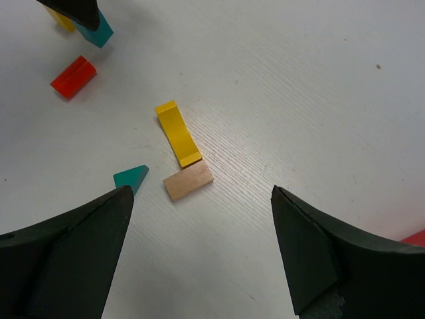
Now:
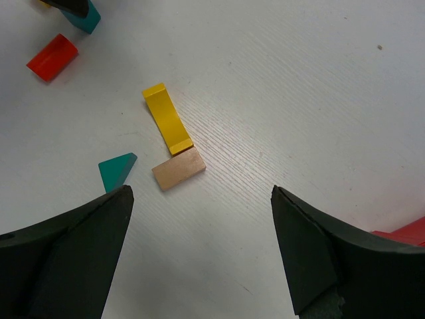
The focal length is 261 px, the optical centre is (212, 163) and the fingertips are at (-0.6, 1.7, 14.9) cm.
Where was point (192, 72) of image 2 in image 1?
[201, 90]
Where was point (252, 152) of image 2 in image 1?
[257, 165]
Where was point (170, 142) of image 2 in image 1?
[180, 155]
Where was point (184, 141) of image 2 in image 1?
[194, 155]
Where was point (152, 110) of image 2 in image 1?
[164, 125]
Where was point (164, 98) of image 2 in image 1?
[175, 114]
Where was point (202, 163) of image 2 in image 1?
[210, 175]
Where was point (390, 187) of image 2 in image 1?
[391, 199]
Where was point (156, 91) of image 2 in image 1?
[167, 108]
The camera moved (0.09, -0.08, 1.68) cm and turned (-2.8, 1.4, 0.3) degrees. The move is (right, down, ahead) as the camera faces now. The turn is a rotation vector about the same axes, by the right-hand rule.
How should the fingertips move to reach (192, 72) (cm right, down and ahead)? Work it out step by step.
Same point in image 1: (201, 90)
Lens distortion: small
Without the rotation = (201, 90) rotated by (2.8, -1.4, -0.3) degrees = (194, 76)
Shift in y = 76 - 72 = 4 px, too small to triangulate
Depth by eye ~ 30.1 cm
Right of the camera = (x - centre x) * depth / focal length = (192 - 212) * 30.1 / 261 = -2.3 cm
Down from the camera = (y - centre y) * depth / focal length = (72 - 163) * 30.1 / 261 = -10.5 cm
From the fingertips = (right, down, depth) - fingertips = (-2.3, -10.5, 30.1) - (-0.6, 1.7, 14.9) = (-1.7, -12.2, 15.2) cm
Between the fingers? no
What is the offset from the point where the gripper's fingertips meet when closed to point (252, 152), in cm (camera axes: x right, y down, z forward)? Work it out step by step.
Same point in image 1: (257, 165)
Lens distortion: small
Without the rotation = (257, 165) rotated by (2.8, -1.4, -0.3) degrees = (250, 152)
Shift in x = 250 - 252 = -2 px, too small to triangulate
Depth by eye ~ 29.1 cm
Right of the camera = (x - centre x) * depth / focal length = (252 - 212) * 29.1 / 261 = 4.5 cm
Down from the camera = (y - centre y) * depth / focal length = (152 - 163) * 29.1 / 261 = -1.2 cm
From the fingertips = (right, down, depth) - fingertips = (4.5, -1.2, 29.1) - (-0.6, 1.7, 14.9) = (5.1, -2.9, 14.2) cm
Between the fingers? no
